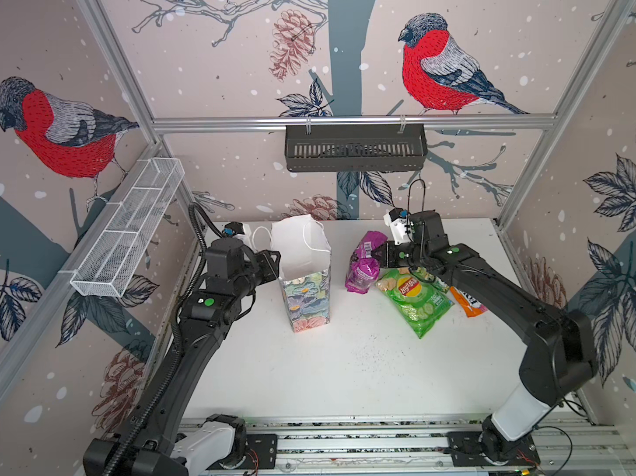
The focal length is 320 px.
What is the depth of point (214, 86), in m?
0.89
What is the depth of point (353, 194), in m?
1.18
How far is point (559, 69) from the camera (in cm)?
84.8
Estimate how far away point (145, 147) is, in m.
0.95
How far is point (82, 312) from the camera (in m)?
0.72
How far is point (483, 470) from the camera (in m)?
0.72
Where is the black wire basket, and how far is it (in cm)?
(326, 147), 108.0 cm
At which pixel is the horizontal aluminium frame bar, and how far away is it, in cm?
(159, 120), 94.6 cm
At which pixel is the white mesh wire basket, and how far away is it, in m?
(106, 268), 0.715 m
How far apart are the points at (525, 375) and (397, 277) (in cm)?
50.6
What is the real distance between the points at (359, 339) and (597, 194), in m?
0.72
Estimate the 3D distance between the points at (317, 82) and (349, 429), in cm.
93.5
